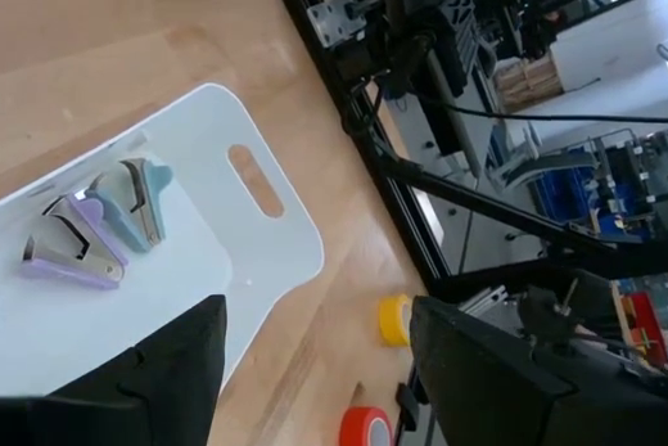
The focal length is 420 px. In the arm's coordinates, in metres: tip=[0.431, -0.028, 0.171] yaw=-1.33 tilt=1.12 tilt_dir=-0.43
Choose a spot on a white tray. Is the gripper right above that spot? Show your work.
White tray: at (274, 244)
Spot straight below the gripper: (29, 363)
Error right in the picture ≈ 0.124 m
Error up in the picture ≈ 0.092 m
Picture right, in the arm's axes = (cos(yaw), sin(yaw)) = (cos(-1.33), sin(-1.33)) = (0.238, -0.971)
Picture up, in the arm's axes = (-sin(yaw), cos(yaw)) = (0.971, 0.238)
Move = error right × picture right + error up × picture up = 0.124 × (0.238, -0.971) + 0.092 × (0.971, 0.238) = (0.119, -0.099) m
New position = tip + move = (0.431, -0.028) + (0.119, -0.099) = (0.550, -0.127) m
Length of the move = √(0.119² + (-0.099)²) = 0.155 m
Lined up (within 0.02 m)? 0.155 ≥ 0.02, so no
